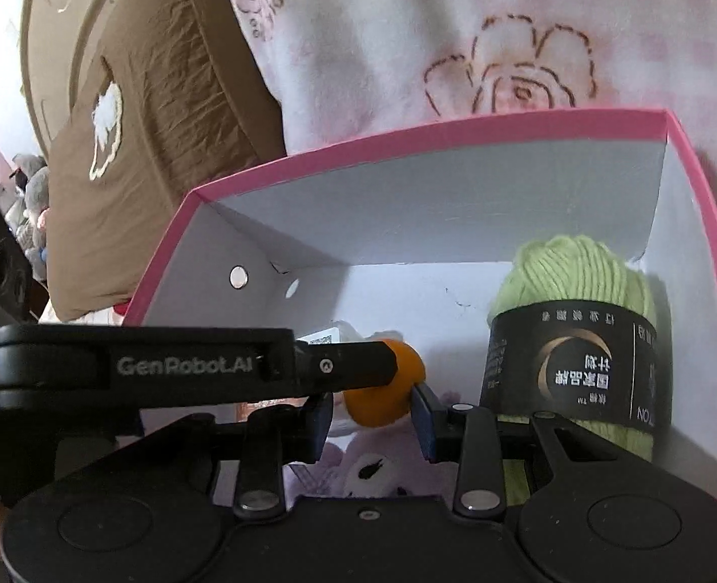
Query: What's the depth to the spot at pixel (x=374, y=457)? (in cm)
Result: Depth: 16.5 cm.
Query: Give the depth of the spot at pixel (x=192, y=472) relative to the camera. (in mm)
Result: 61 mm, roughly.
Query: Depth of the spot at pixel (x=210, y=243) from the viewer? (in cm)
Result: Maybe 25.6 cm.
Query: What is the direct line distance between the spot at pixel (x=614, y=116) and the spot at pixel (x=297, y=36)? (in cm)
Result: The distance is about 17.2 cm.
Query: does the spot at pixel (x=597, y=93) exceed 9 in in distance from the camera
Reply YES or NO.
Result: NO
